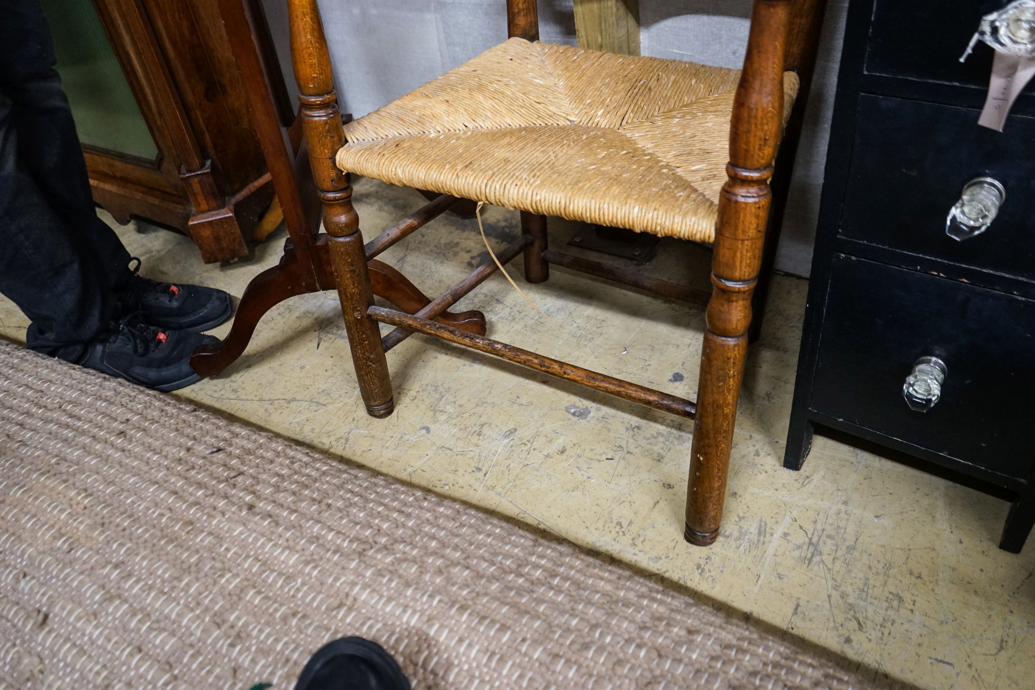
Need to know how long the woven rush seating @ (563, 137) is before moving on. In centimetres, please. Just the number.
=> 47
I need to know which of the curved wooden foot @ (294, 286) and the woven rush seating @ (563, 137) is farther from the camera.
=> curved wooden foot
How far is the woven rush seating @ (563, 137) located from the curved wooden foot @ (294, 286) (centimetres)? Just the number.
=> 47
